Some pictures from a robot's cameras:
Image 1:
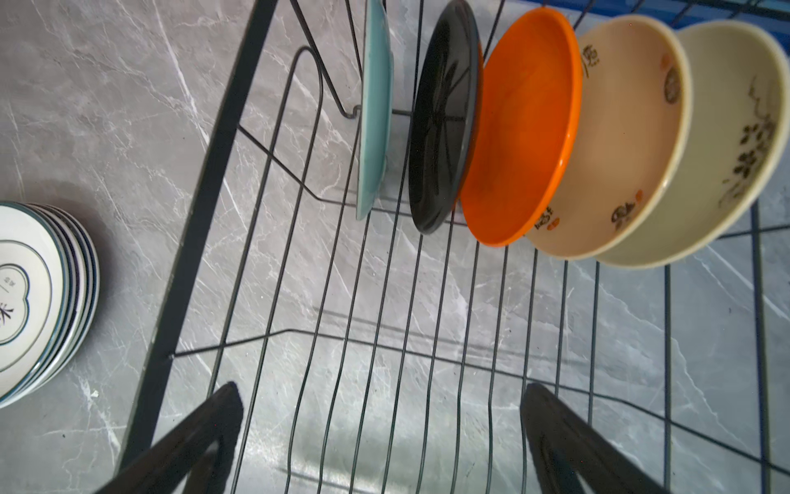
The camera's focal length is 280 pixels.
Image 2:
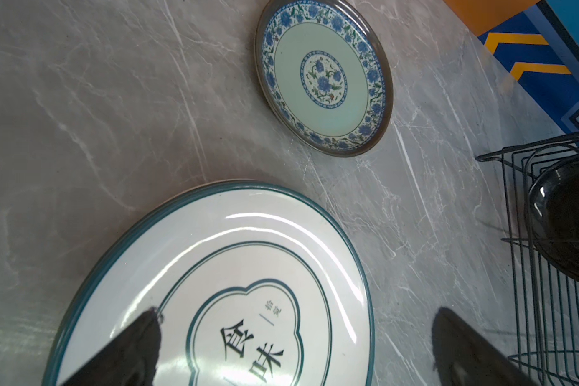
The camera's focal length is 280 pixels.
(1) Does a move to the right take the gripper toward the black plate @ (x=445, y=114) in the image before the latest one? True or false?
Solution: True.
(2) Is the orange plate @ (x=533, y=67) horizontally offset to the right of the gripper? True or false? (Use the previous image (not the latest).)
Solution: True.
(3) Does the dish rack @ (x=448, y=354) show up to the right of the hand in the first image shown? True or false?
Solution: True.
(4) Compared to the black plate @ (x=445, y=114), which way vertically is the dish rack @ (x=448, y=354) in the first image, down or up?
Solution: Down.
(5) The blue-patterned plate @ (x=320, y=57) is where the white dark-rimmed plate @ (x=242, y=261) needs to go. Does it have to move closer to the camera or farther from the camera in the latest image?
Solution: Farther.
